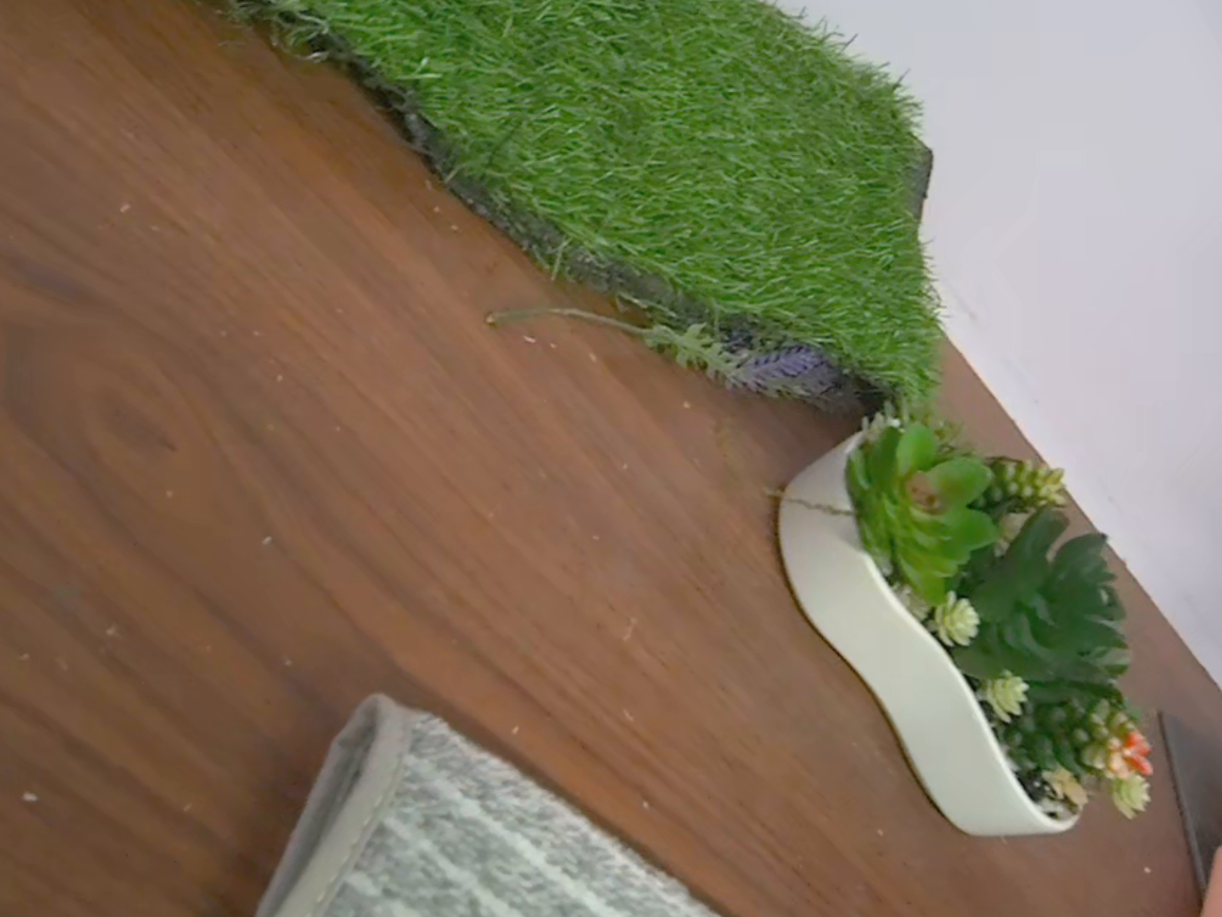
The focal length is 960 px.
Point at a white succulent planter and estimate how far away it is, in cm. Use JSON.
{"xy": [900, 659], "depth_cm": 35.7}
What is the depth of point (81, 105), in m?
0.27
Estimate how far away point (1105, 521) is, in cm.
62.5
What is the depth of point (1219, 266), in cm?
52.1
